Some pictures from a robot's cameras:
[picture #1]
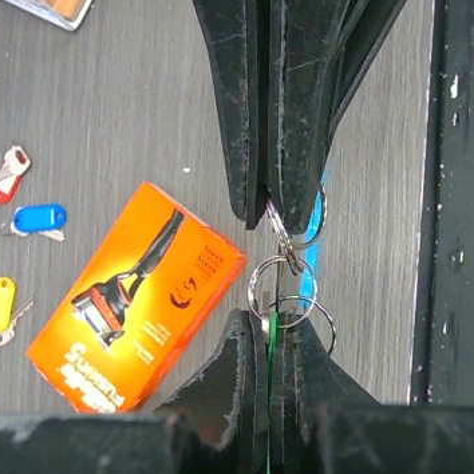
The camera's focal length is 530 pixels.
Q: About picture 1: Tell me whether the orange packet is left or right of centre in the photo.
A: left
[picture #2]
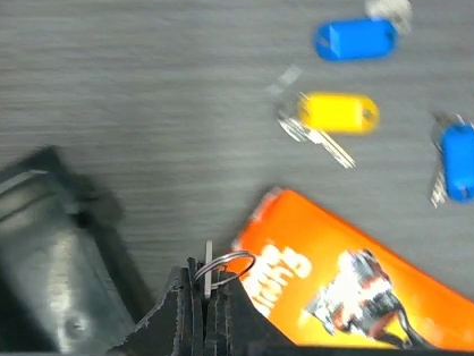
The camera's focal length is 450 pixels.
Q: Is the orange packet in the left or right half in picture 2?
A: right
